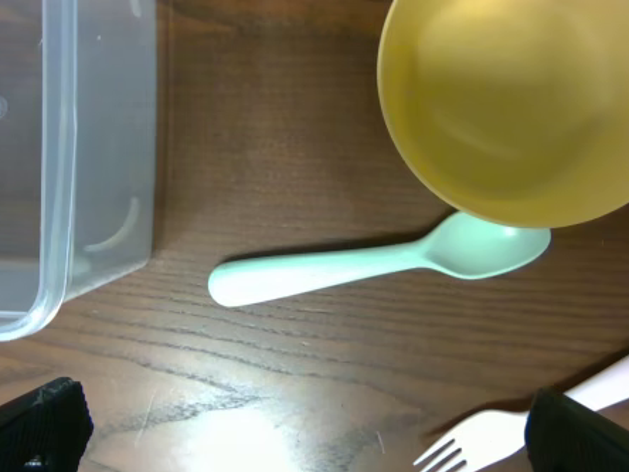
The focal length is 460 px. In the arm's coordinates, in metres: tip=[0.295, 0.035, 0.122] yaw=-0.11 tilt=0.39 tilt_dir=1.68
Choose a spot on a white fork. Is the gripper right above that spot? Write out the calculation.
White fork: at (485, 438)
Spot straight below the gripper: (325, 309)
Offset right in the picture ~ 0.078 m
Offset up in the picture ~ -0.061 m
Picture right, in the arm's axes = (cos(yaw), sin(yaw)) = (cos(-0.11), sin(-0.11)) = (0.994, -0.110)
Picture up, in the arm's axes = (-sin(yaw), cos(yaw)) = (0.110, 0.994)
Move = offset right * picture right + offset up * picture up = 0.078 * (0.994, -0.110) + (-0.061) * (0.110, 0.994) = (0.071, -0.069) m
Goal = tip + move = (0.295, 0.035) + (0.071, -0.069) = (0.366, -0.034) m
Distance to move = sqrt(0.071**2 + (-0.069)**2) = 0.099 m
Lined up (within 0.02 m)? 0.099 >= 0.02, so no
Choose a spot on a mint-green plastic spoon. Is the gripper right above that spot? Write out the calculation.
Mint-green plastic spoon: at (472, 248)
Spot straight below the gripper: (325, 309)
Offset right in the picture ~ 0.068 m
Offset up in the picture ~ 0.032 m
Picture right, in the arm's axes = (cos(yaw), sin(yaw)) = (cos(-0.11), sin(-0.11)) = (0.994, -0.110)
Picture up, in the arm's axes = (-sin(yaw), cos(yaw)) = (0.110, 0.994)
Move = offset right * picture right + offset up * picture up = 0.068 * (0.994, -0.110) + 0.032 * (0.110, 0.994) = (0.071, 0.024) m
Goal = tip + move = (0.295, 0.035) + (0.071, 0.024) = (0.366, 0.059) m
Distance to move = sqrt(0.071**2 + 0.024**2) = 0.075 m
Lined up (within 0.02 m)? 0.075 >= 0.02, so no
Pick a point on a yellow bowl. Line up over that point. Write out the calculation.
Yellow bowl: at (546, 92)
Spot straight below the gripper: (325, 309)
Offset right in the picture ~ 0.100 m
Offset up in the picture ~ 0.104 m
Picture right, in the arm's axes = (cos(yaw), sin(yaw)) = (cos(-0.11), sin(-0.11)) = (0.994, -0.110)
Picture up, in the arm's axes = (-sin(yaw), cos(yaw)) = (0.110, 0.994)
Move = offset right * picture right + offset up * picture up = 0.100 * (0.994, -0.110) + 0.104 * (0.110, 0.994) = (0.111, 0.092) m
Goal = tip + move = (0.295, 0.035) + (0.111, 0.092) = (0.406, 0.127) m
Distance to move = sqrt(0.111**2 + 0.092**2) = 0.144 m
Lined up to begin with (within 0.02 m)? 0.144 >= 0.02, so no
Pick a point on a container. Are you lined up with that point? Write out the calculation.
Container: at (3, 85)
Spot straight below the gripper: (325, 309)
Offset right in the picture ~ -0.167 m
Offset up in the picture ~ 0.113 m
Picture right, in the arm's axes = (cos(yaw), sin(yaw)) = (cos(-0.11), sin(-0.11)) = (0.994, -0.110)
Picture up, in the arm's axes = (-sin(yaw), cos(yaw)) = (0.110, 0.994)
Move = offset right * picture right + offset up * picture up = -0.167 * (0.994, -0.110) + 0.113 * (0.110, 0.994) = (-0.154, 0.131) m
Goal = tip + move = (0.295, 0.035) + (-0.154, 0.131) = (0.141, 0.166) m
Distance to move = sqrt((-0.154)**2 + 0.131**2) = 0.202 m
Lined up (within 0.02 m)? 0.202 >= 0.02, so no
